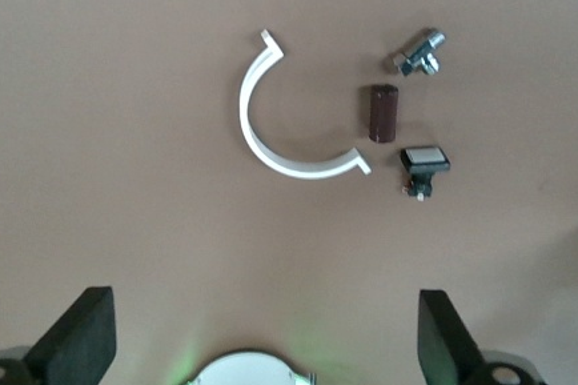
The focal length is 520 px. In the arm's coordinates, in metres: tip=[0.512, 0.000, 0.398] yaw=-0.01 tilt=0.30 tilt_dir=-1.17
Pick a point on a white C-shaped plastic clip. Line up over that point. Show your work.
White C-shaped plastic clip: at (334, 167)
Where the gripper would land: (239, 47)
Error right in the picture ~ 0.099 m
Error up in the picture ~ -0.142 m
Picture right, in the arm's axes = (cos(yaw), sin(yaw)) = (cos(-0.01), sin(-0.01)) = (1.000, -0.010)
Picture up, in the arm's axes = (-sin(yaw), cos(yaw)) = (0.010, 1.000)
Move = error right * picture right + error up * picture up = 0.099 * (1.000, -0.010) + (-0.142) * (0.010, 1.000) = (0.098, -0.143) m
Target = tip + move = (0.512, 0.000) + (0.098, -0.143) = (0.610, -0.143) m
Length of the move = sqrt(0.098**2 + (-0.143)**2) = 0.173 m
Already lined up (within 0.02 m)? 0.173 >= 0.02, so no
